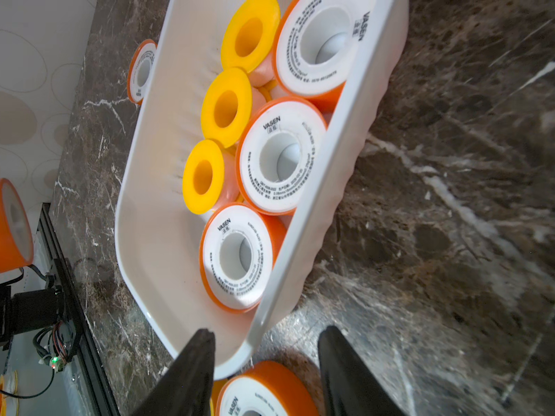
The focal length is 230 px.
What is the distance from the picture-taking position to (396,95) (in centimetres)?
14.1

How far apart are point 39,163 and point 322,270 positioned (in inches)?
28.93

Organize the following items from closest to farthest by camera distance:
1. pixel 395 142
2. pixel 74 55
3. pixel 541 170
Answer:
pixel 541 170 → pixel 395 142 → pixel 74 55

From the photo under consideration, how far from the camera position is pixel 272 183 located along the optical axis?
6.02 inches

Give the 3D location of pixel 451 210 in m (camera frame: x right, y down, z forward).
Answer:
(0.088, 0.001, 0.123)

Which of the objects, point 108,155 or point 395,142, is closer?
point 395,142

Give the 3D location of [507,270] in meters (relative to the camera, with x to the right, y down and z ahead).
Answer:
(0.104, 0.026, 0.111)

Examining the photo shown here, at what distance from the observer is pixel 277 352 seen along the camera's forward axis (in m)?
0.17

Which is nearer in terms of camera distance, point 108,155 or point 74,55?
point 108,155

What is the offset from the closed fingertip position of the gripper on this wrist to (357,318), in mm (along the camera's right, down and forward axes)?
(52, 12, 48)

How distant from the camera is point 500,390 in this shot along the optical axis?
0.11 metres

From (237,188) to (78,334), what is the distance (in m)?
0.41

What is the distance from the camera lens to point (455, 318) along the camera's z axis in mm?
119

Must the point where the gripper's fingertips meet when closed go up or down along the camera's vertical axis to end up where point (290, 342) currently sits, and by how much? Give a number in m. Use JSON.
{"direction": "down", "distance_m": 0.039}

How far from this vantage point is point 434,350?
123 millimetres

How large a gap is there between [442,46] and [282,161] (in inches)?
4.14

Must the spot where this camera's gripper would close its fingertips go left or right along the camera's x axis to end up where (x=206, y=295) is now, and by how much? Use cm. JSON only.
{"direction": "left", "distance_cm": 5.2}

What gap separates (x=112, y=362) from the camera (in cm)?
31.1

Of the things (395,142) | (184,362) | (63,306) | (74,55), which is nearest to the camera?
(184,362)

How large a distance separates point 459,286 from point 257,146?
0.14 m

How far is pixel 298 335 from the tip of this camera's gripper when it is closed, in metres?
0.08

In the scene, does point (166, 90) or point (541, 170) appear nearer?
point (541, 170)

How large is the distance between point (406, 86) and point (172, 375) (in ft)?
0.55

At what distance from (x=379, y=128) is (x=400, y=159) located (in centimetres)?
2.3

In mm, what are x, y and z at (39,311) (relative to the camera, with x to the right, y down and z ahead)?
(-414, 167, 384)

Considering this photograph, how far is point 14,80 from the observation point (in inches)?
18.03

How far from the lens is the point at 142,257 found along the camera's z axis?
192 mm
